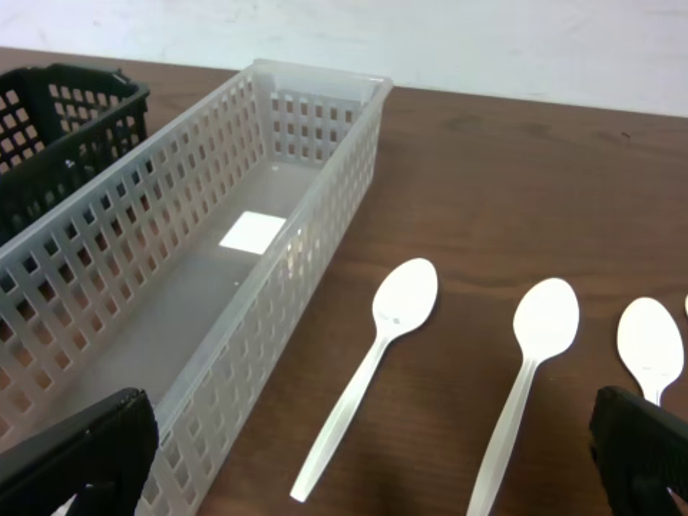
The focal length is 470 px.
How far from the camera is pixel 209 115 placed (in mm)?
343

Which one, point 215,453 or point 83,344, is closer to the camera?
point 215,453

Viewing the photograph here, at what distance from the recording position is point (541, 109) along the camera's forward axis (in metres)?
0.54

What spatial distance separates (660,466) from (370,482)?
6.86 inches

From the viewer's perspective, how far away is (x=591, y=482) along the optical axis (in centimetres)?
22.2

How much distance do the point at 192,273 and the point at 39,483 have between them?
27.3cm

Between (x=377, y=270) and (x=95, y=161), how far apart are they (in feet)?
0.69

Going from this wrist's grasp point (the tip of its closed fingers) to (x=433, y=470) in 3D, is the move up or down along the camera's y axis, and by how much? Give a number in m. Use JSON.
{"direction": "down", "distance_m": 0.071}

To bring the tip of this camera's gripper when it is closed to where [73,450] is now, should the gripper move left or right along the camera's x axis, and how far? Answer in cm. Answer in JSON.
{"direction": "left", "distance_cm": 4.5}

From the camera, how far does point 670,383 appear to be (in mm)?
262

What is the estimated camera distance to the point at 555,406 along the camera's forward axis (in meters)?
0.25

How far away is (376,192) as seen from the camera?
0.41m

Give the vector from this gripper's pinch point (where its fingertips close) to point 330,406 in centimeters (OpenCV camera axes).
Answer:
(-1.1, 4.7, 16.0)

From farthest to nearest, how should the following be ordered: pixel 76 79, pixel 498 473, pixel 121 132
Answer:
pixel 76 79
pixel 121 132
pixel 498 473

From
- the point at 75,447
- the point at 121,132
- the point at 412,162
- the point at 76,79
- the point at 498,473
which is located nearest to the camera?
the point at 75,447

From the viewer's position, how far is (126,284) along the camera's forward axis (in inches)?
11.86

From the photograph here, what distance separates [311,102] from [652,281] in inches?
11.59

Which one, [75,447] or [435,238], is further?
[435,238]

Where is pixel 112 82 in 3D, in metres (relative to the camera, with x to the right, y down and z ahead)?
(-0.178, -0.135, 0.363)

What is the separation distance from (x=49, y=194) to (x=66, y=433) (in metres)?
0.28

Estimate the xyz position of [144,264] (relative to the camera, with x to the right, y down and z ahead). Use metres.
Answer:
(-0.131, 0.004, 0.310)

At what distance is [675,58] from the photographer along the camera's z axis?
490mm

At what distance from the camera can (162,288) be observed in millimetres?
320

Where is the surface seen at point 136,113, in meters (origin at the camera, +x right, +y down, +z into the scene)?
(-0.153, -0.107, 0.350)

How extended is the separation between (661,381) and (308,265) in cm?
21.9

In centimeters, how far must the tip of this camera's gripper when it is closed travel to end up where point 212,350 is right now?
10.7

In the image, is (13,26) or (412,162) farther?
(13,26)
